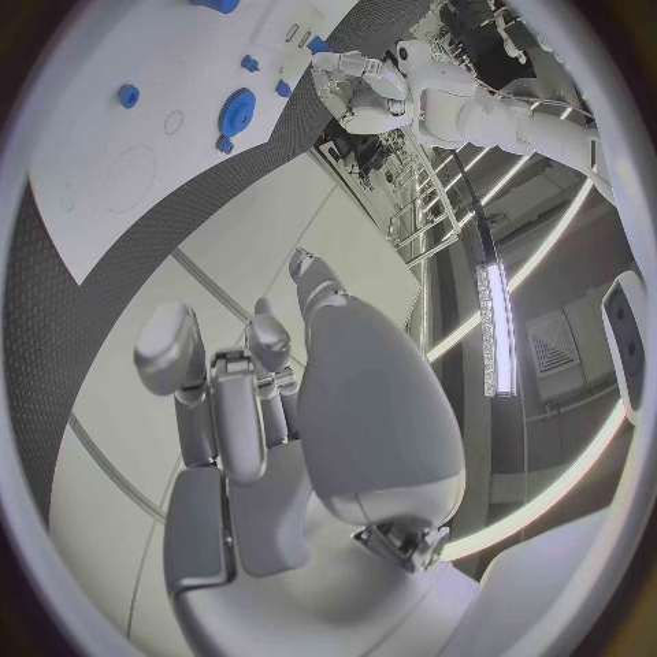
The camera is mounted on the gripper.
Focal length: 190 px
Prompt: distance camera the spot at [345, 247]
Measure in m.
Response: 1.240 m

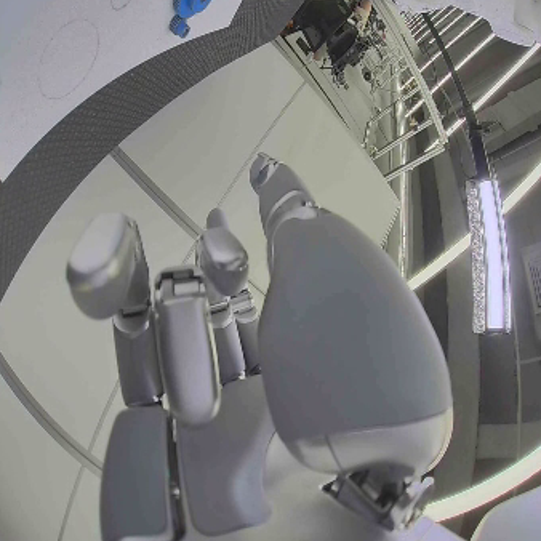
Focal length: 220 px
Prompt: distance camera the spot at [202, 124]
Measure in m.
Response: 0.929 m

